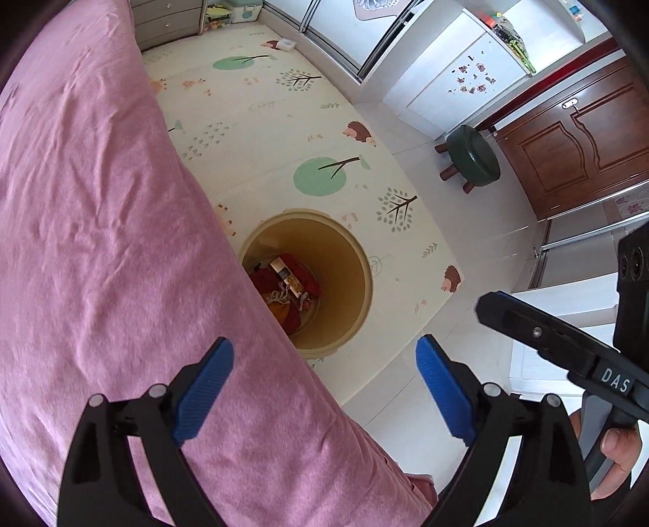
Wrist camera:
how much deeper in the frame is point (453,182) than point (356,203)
29.5 centimeters.
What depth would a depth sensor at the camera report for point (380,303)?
84.2 centimeters.
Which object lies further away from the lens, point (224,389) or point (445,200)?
Point (445,200).
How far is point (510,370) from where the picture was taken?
114.8 centimeters.
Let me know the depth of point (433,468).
83.6 centimeters.
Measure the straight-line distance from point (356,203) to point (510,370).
138.4 centimeters.
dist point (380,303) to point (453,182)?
85.9 centimeters.
